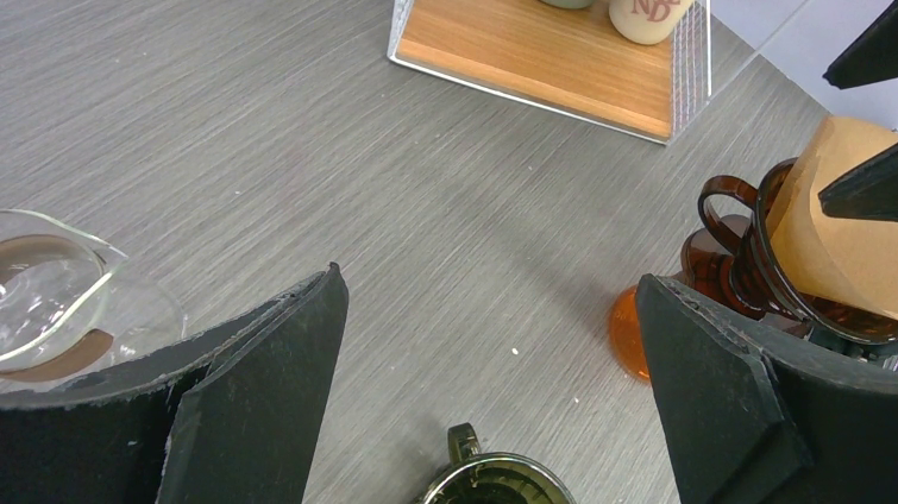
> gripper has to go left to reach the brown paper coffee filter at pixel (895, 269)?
no
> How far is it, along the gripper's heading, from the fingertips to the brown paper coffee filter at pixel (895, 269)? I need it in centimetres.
Approx. 5.6 centimetres.
